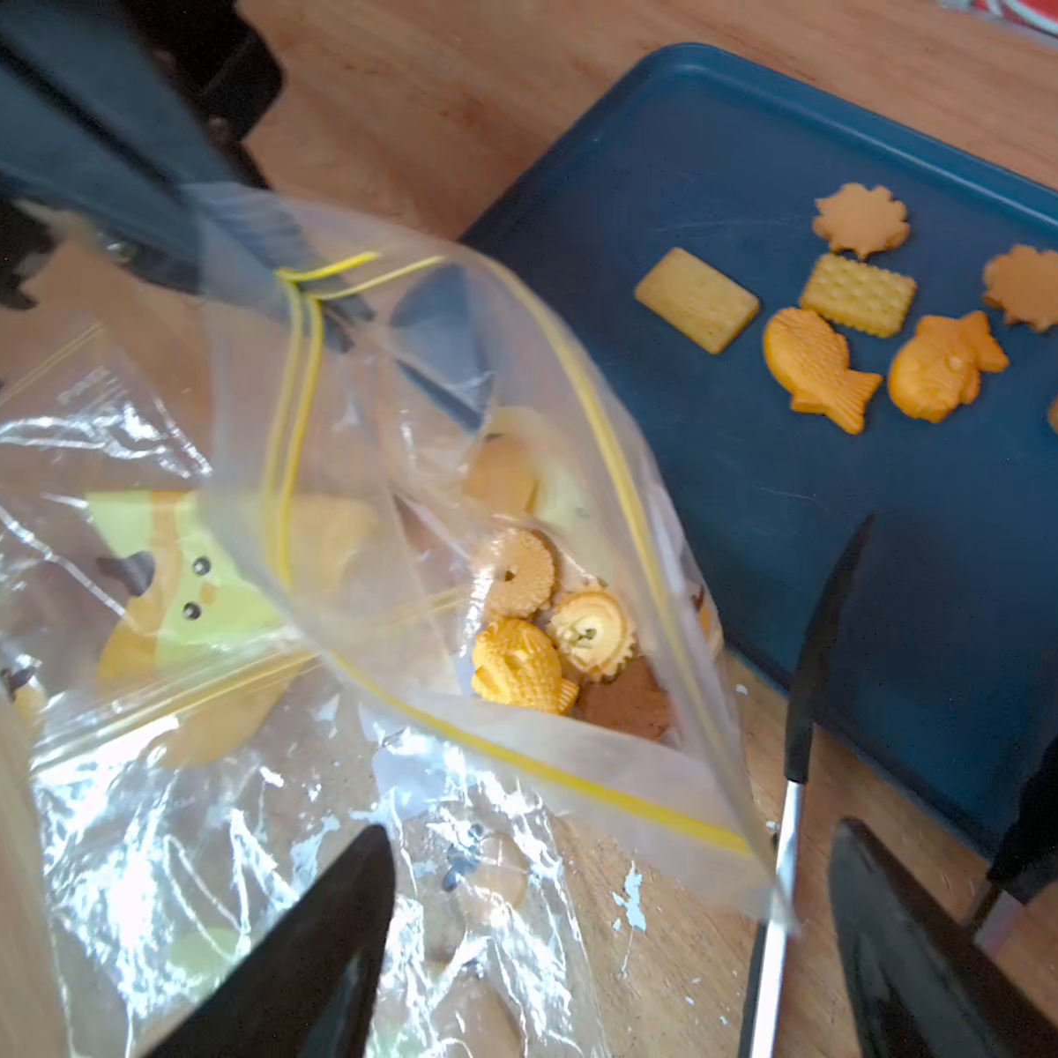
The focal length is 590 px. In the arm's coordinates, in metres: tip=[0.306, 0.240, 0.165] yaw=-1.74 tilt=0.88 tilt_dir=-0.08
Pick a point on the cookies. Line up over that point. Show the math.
Cookies: at (816, 366)
Where the gripper would land: (660, 820)
Gap right in the picture ≈ 0.077 m
Gap up in the picture ≈ 0.174 m
Picture right, in the arm's axes = (cos(yaw), sin(yaw)) = (cos(-1.74), sin(-1.74)) = (-0.168, -0.986)
Picture up, in the arm's axes = (-sin(yaw), cos(yaw)) = (0.986, -0.168)
Move = gap right · picture right + gap up · picture up = 0.077 · (-0.168, -0.986) + 0.174 · (0.986, -0.168) = (0.159, -0.105) m
Target = tip + move = (0.306, 0.240) + (0.159, -0.105) = (0.465, 0.135) m
Distance to move = √(0.159² + (-0.105)²) = 0.191 m
Lined up before the move (within 0.02 m)? 0.191 ≥ 0.02, so no
